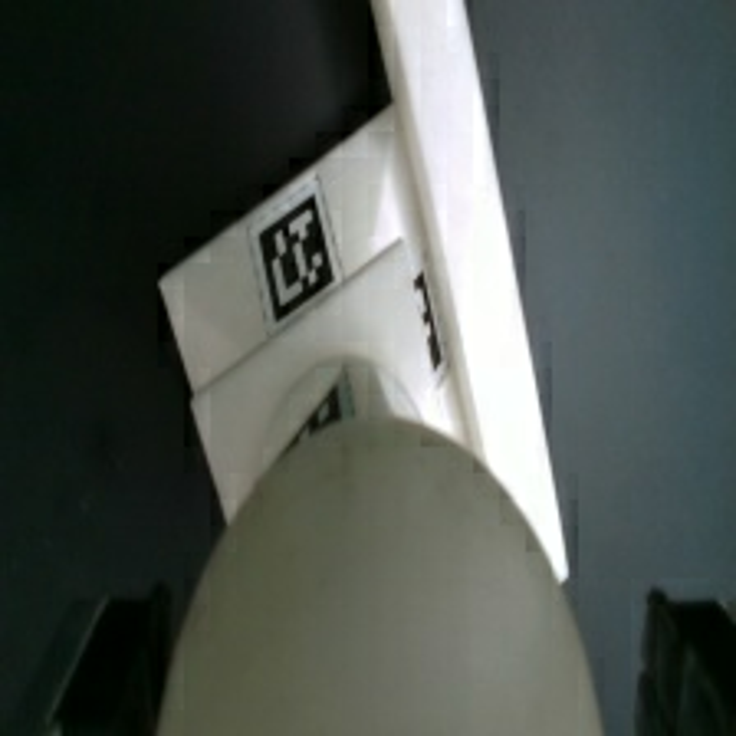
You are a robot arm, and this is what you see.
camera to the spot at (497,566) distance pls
6.5 centimetres.
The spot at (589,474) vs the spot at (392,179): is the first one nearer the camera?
No.
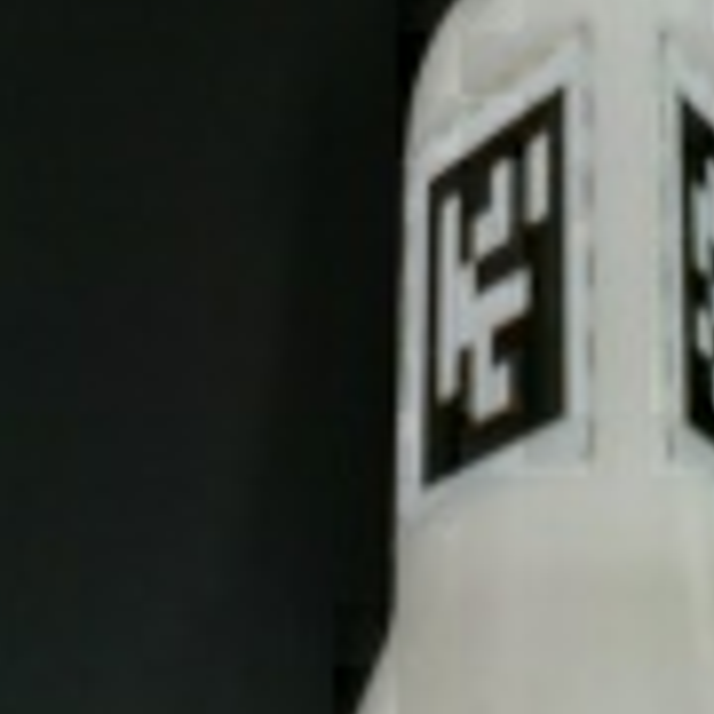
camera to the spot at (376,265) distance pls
16.6 centimetres.
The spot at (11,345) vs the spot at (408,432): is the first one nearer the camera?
No.
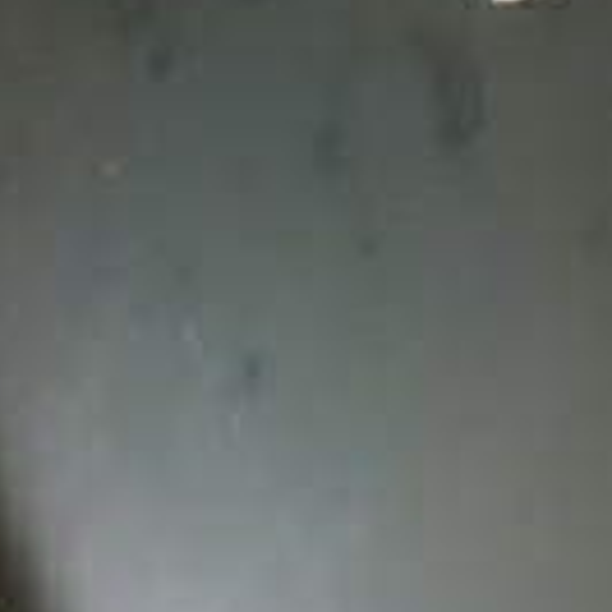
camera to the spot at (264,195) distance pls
16.6 centimetres.
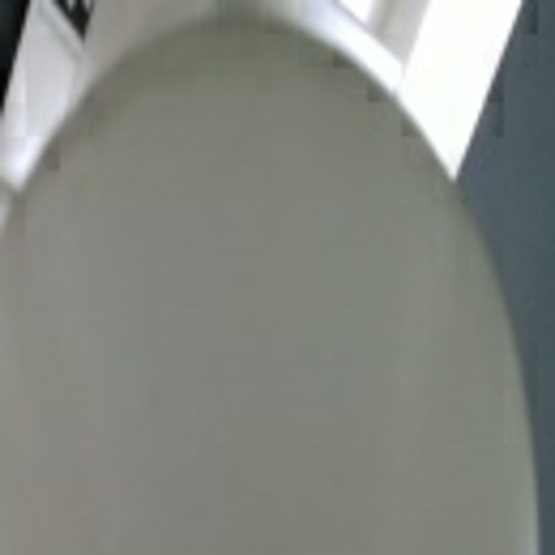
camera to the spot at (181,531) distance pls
6.4 centimetres.
